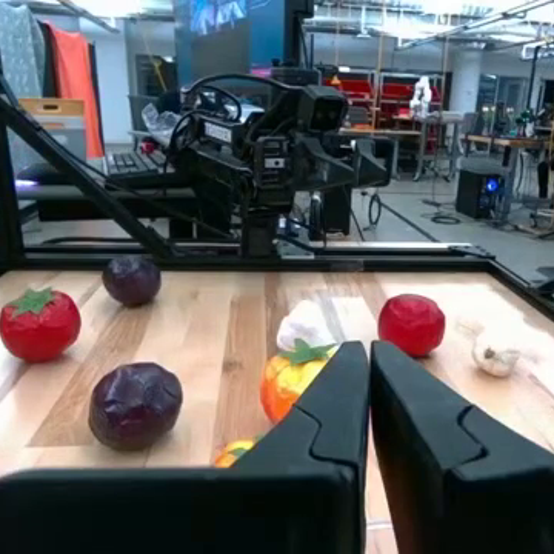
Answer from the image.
Q1. fingertips—the dark purple foil-skinned ball located at column 137, row 394 distance, in mm? A rough figure will do. Digits only.
A1. 295

Q2. Along the tool's pointing axis, how far past the tip is the large red ball located at column 411, row 317, in mm? A rough figure will do. Digits only.
A2. 362

Q3. Should you shift left or right to be lined up with the large red ball located at column 411, row 317?
A3. right

